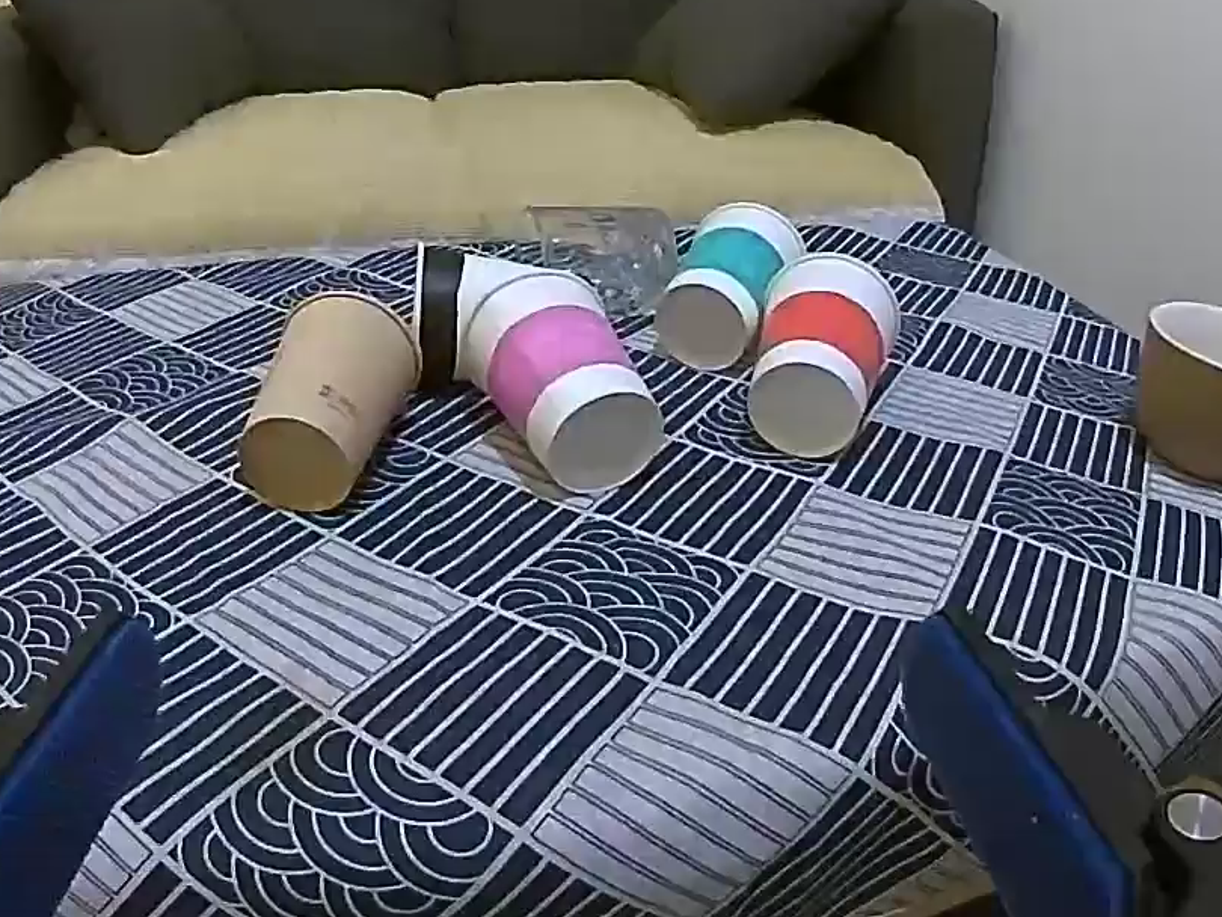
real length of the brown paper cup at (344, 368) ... 10 centimeters
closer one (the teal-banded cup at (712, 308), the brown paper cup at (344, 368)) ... the brown paper cup
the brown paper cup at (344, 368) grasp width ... 6 centimeters
